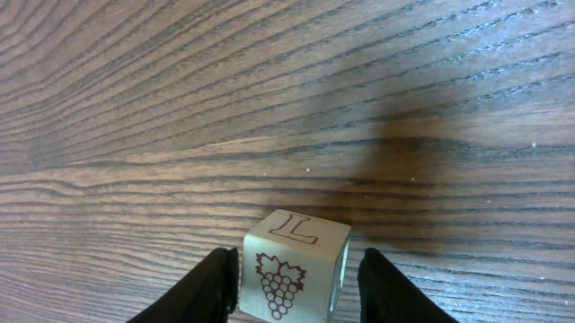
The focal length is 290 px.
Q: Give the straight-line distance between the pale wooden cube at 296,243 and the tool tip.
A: 0.3in.
